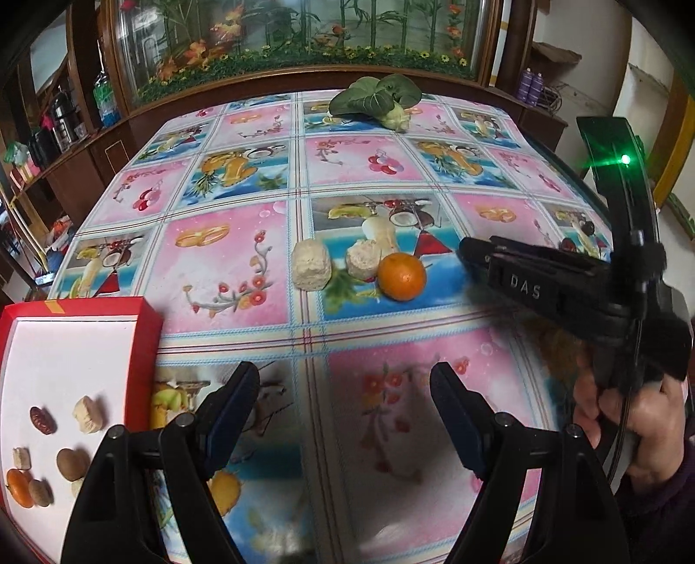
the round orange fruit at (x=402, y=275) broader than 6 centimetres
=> No.
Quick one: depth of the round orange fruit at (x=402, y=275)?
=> Approximately 6.2 inches.
